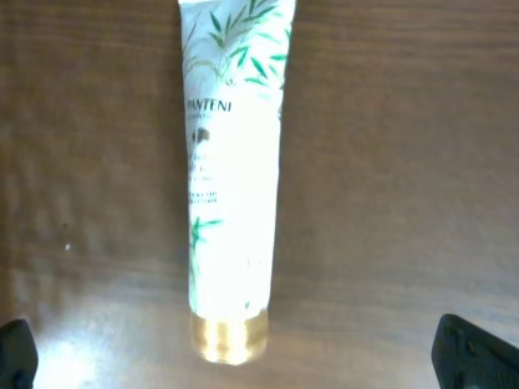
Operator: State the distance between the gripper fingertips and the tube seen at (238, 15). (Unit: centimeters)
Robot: approx 17.3 cm
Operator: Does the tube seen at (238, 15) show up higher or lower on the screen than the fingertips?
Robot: higher
